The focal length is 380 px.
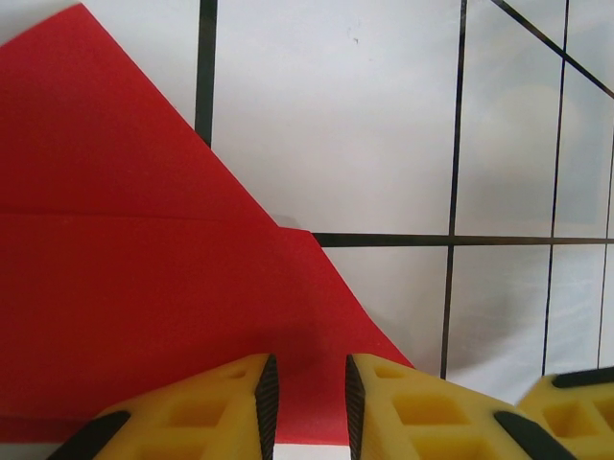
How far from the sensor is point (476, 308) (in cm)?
15.9

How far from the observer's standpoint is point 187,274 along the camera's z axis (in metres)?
0.080

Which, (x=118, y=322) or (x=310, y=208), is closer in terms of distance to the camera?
(x=118, y=322)

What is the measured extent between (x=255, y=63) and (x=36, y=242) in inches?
2.35

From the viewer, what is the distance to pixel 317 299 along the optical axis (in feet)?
0.324

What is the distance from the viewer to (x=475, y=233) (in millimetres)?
155

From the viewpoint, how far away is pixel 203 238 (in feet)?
0.265

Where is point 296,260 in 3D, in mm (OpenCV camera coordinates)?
(-2, 7, 94)

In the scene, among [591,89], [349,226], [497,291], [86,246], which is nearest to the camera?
[86,246]

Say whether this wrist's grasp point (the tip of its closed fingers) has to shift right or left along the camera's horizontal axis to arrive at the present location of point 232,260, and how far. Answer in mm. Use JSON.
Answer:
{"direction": "left", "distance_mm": 18}

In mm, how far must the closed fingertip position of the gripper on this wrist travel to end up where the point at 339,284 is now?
23

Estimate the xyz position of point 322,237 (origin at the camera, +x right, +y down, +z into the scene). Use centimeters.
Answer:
(0.5, 0.1, 10.6)

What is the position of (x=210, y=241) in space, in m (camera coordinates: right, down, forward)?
(-0.020, 0.002, 0.082)

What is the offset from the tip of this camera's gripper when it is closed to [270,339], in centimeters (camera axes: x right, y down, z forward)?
(-1.0, -0.8, -0.1)

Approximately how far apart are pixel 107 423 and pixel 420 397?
5.4cm

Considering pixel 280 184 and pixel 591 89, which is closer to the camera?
pixel 280 184

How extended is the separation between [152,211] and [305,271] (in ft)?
0.130

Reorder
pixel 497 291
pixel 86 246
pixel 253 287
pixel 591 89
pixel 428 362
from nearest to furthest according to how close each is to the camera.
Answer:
pixel 86 246, pixel 253 287, pixel 428 362, pixel 497 291, pixel 591 89

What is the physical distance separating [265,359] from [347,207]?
4.9cm

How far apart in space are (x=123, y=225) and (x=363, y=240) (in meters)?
0.068

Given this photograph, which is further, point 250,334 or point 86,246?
point 250,334

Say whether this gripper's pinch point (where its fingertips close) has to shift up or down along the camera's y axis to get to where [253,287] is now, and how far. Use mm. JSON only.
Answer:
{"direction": "up", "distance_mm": 21}

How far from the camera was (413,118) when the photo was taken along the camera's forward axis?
127 mm

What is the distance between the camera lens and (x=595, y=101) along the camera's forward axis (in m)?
0.237

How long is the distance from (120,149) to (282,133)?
39 millimetres

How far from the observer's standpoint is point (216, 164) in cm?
8.3

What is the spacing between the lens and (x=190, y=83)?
0.080 m
